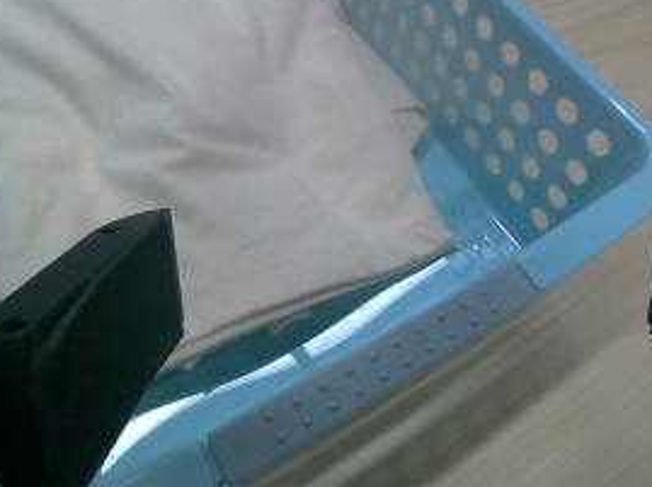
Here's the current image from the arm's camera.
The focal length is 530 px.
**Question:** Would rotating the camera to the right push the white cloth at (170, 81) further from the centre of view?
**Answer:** yes

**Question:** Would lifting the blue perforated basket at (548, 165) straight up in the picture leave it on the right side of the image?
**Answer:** yes

